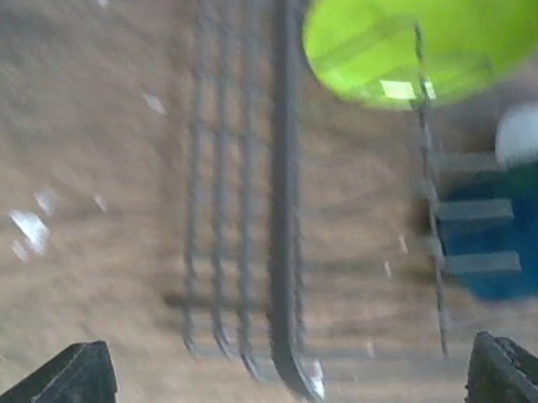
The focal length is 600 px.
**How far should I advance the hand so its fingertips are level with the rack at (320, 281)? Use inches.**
The approach depth from the fingertips to the rack at (320, 281) is about 7.9 inches.

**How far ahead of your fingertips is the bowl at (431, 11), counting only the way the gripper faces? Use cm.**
The approach depth from the fingertips to the bowl at (431, 11) is about 26.8 centimeters.

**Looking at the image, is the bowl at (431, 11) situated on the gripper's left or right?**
To bring the tool in line with the bowl at (431, 11), nudge it right.

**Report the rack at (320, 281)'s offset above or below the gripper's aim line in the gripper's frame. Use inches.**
For the arm to point straight at the rack at (320, 281), its up/down shift in the tool frame is 5.2 inches down.

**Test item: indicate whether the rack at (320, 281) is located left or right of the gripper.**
The lateral correction needed for the rack at (320, 281) is to the right.

